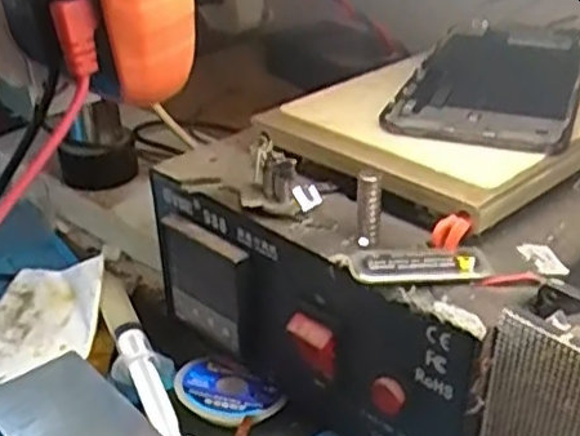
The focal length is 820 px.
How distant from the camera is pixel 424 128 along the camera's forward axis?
12.05 inches

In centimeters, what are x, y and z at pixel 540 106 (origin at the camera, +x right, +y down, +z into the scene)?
(9.8, -4.3, 31.7)

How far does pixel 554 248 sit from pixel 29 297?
23.9cm

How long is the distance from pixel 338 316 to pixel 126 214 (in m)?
0.20

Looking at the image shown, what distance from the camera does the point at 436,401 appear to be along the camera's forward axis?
25.9 centimetres

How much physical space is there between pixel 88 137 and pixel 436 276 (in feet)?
0.81

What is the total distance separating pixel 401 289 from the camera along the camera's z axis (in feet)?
0.82

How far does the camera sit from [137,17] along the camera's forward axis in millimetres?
250

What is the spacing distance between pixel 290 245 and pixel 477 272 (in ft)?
0.22

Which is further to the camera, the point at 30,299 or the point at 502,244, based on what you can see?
the point at 30,299

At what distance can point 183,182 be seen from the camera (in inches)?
12.52

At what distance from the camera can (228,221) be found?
1.003ft

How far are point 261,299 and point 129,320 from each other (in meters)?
0.08

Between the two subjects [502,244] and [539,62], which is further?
[539,62]

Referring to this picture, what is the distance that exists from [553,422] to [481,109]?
13.0 cm

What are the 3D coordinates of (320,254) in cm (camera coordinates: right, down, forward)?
(1.0, 1.2, 27.5)

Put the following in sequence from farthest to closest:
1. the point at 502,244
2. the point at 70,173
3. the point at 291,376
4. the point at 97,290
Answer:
the point at 70,173 → the point at 97,290 → the point at 291,376 → the point at 502,244

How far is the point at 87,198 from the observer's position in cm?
44.3

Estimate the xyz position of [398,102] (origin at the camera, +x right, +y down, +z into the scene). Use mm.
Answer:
(43, -46, 324)

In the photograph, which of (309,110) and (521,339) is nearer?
(521,339)

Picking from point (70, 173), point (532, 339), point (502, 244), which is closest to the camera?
point (532, 339)

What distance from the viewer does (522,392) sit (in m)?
0.24

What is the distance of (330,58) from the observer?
1.936 feet
